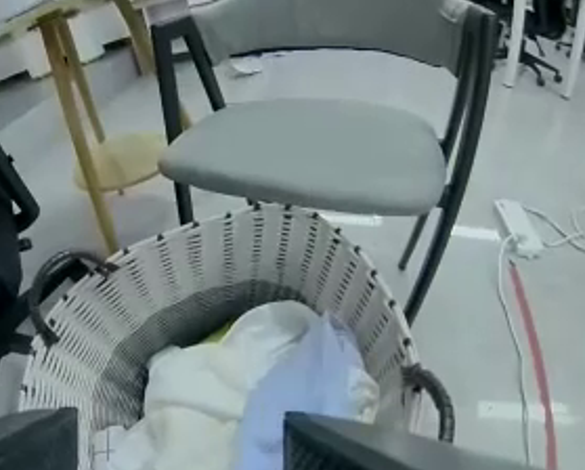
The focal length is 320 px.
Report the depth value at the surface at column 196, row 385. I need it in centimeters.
It's 30.3 cm away.

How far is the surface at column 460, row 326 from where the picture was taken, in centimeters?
Estimated at 74.5 cm.

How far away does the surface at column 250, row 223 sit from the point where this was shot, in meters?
Estimated at 0.423 m.

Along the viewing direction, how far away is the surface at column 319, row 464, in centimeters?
7.2 cm or so.

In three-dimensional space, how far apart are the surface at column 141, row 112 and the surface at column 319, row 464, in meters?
Roughly 2.249 m in a straight line.

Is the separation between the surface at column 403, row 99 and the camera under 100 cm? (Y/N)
N.

